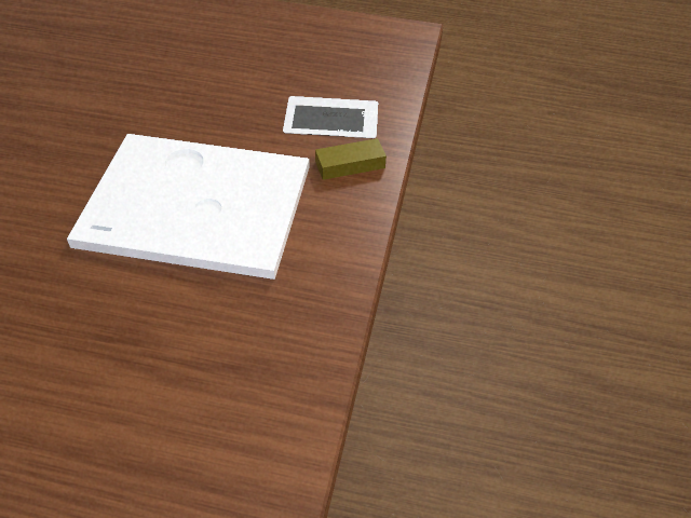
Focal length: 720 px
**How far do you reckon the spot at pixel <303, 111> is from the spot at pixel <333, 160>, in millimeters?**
88

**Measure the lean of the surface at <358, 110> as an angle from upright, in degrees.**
90

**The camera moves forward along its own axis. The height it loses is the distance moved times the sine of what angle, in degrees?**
50

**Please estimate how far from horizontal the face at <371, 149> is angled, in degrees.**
0

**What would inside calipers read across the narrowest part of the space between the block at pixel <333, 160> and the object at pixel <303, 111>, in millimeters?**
17

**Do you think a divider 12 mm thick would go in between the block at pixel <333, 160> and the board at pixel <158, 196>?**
no

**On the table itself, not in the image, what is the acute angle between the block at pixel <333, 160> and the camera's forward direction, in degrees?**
72

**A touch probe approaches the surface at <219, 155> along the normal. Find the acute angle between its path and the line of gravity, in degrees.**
0

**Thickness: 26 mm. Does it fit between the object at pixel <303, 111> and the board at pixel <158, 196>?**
yes

